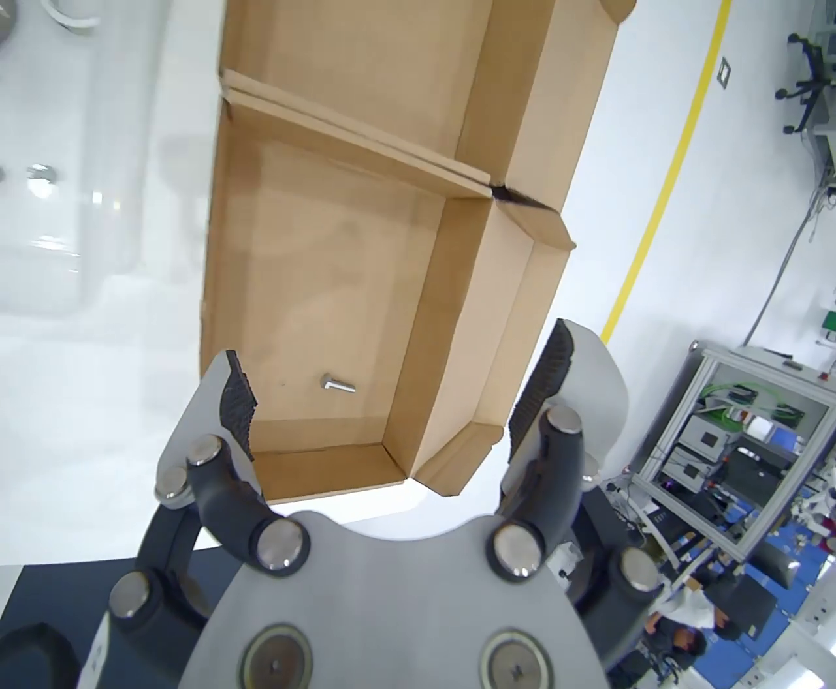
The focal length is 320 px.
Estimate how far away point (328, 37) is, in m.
0.234
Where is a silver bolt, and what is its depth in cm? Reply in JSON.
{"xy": [326, 381], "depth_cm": 33.9}
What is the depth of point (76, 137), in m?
0.199
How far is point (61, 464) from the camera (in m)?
0.270
